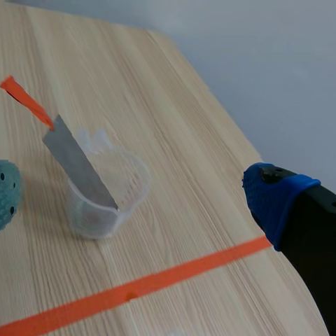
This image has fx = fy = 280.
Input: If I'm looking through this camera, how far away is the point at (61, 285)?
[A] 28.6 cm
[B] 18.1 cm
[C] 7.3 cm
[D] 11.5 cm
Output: A
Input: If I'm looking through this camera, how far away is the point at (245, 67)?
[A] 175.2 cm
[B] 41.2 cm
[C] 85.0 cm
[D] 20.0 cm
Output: C
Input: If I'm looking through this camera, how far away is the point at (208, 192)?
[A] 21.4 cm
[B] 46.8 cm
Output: B
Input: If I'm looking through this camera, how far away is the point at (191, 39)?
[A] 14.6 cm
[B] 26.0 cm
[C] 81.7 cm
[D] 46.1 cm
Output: C
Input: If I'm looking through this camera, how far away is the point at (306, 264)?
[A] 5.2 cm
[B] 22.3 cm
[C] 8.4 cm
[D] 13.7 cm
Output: C
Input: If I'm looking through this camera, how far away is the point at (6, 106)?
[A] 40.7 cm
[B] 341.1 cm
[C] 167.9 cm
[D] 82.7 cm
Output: A
